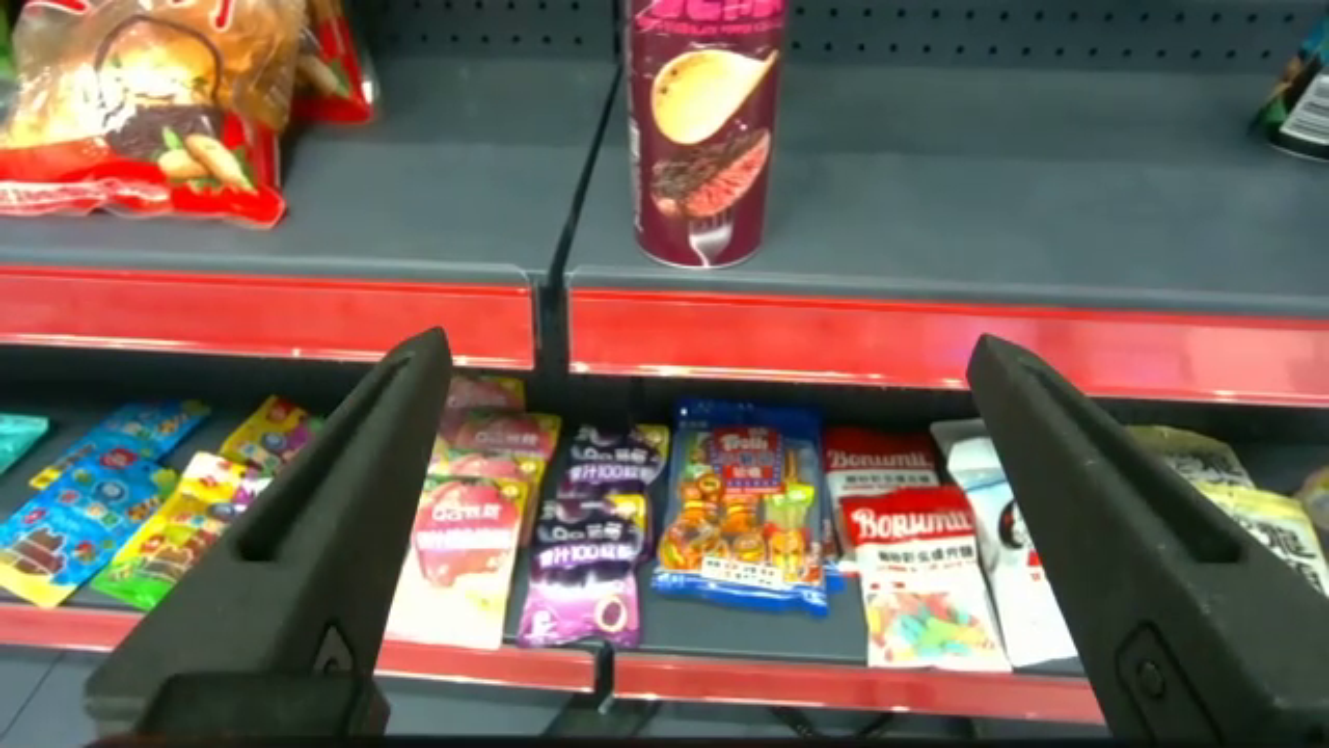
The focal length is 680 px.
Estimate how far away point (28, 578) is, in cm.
70.0
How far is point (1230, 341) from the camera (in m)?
0.304
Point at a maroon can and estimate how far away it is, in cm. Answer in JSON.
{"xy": [702, 42], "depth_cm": 25.2}
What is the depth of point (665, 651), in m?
0.595
